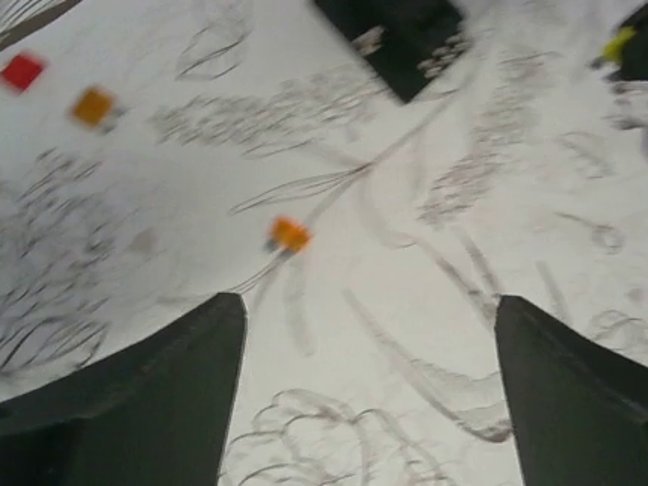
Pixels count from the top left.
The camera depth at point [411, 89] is 35.5 centimetres.
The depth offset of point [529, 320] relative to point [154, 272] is -17.6 centimetres.
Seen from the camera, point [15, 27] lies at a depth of 29.7 centimetres.
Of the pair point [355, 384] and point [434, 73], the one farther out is point [434, 73].
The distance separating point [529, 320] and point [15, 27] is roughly 28.8 centimetres.
